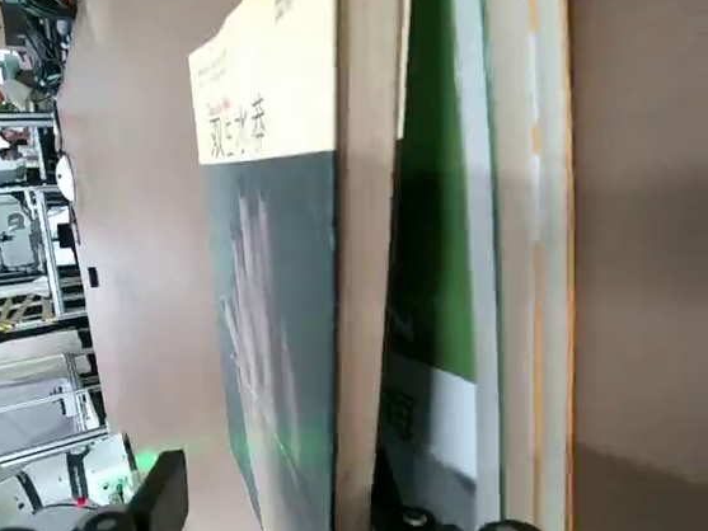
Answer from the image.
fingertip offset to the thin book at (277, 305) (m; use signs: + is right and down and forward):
[+0.001, -0.051, +0.000]
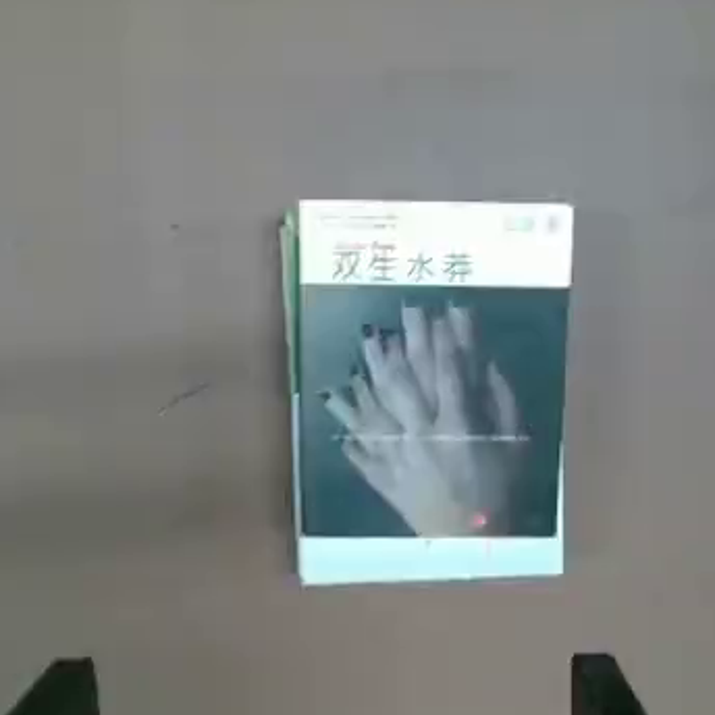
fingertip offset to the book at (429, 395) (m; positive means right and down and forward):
[+0.035, -0.003, +0.351]
